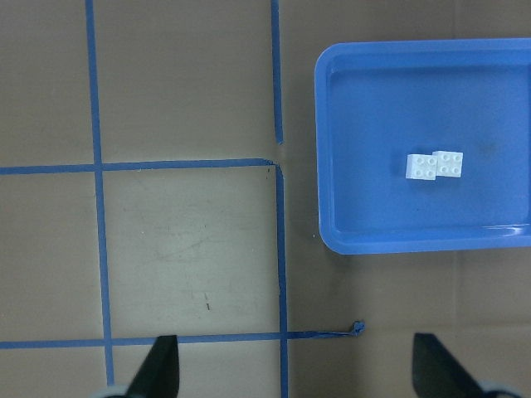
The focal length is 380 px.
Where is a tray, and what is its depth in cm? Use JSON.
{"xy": [393, 99], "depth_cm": 51.1}
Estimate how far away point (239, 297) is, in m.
0.526
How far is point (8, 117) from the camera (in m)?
0.504
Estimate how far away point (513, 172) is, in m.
0.519
